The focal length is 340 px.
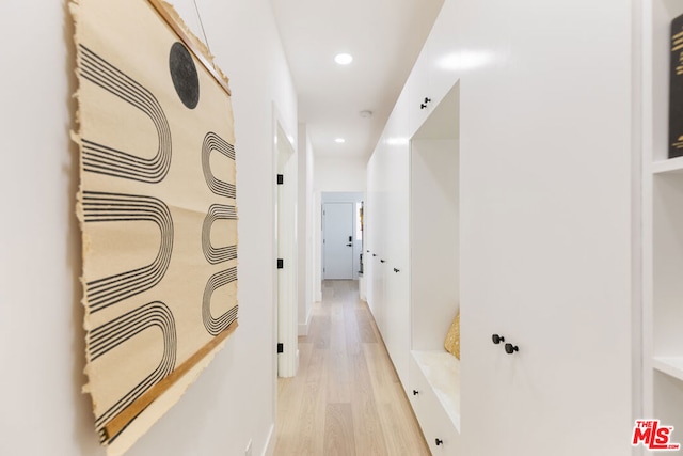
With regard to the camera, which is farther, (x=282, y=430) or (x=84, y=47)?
(x=282, y=430)

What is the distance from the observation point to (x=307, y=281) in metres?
4.55

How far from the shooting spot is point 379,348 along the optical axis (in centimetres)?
376

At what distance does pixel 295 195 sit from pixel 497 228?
2.43m

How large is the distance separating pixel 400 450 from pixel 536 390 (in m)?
1.47

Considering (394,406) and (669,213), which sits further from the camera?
(394,406)

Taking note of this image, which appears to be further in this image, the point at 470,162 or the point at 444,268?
the point at 444,268

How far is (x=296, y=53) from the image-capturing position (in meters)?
2.71

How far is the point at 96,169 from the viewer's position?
1.63 feet

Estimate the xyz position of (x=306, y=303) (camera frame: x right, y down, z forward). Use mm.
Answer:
(-462, 1009, 4508)

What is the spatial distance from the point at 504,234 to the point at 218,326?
3.03 feet

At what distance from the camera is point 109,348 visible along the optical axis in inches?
20.0

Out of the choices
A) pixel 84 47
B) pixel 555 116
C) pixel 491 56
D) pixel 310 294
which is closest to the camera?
pixel 84 47

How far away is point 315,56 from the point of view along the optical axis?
9.00 ft

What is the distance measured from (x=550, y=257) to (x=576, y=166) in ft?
0.75

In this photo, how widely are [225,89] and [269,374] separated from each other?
1558 mm

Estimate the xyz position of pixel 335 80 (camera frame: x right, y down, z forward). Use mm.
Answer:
(-56, -1402, 3223)

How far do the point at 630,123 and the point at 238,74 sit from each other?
1266 millimetres

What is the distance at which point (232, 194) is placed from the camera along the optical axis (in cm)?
113

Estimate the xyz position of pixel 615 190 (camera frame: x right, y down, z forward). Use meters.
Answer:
(0.53, -0.07, 0.66)

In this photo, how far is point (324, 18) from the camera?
2.25m

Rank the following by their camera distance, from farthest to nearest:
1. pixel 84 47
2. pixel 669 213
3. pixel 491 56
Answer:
1. pixel 491 56
2. pixel 669 213
3. pixel 84 47

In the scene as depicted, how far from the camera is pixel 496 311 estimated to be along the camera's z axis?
44.6 inches
